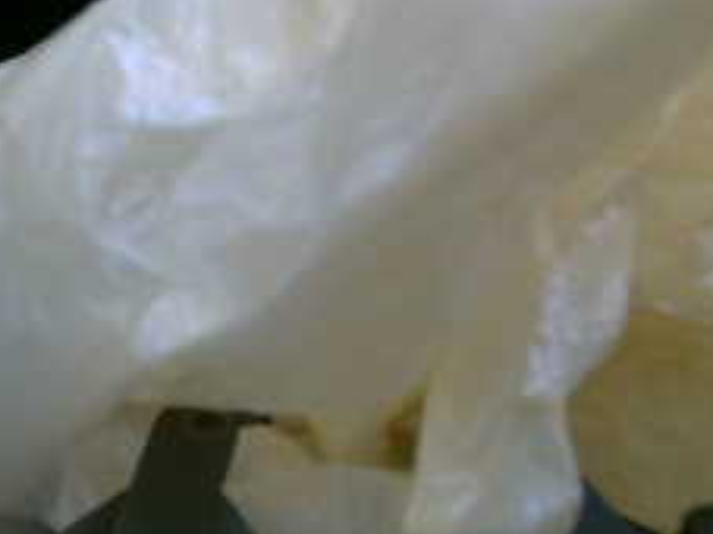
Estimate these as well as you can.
From the camera, how far is the spot at pixel (133, 4)? ~7.0 cm
The spot at pixel (507, 315) is less than 5 cm from camera, true? No
Tell me the distance between the camera and the spot at pixel (10, 359). ~6.7 cm
Let me check the distance from the spot at pixel (10, 359) to the spot at pixel (507, 315). ~5.3 cm
How far away does the spot at pixel (475, 246) sit from the point where this was shot? ~7.5 cm
Looking at this photo, what's the depth of the spot at pixel (29, 353)? ~6.7 cm
how far away is the spot at pixel (475, 246) from the spot at pixel (4, 114) ~5.2 cm
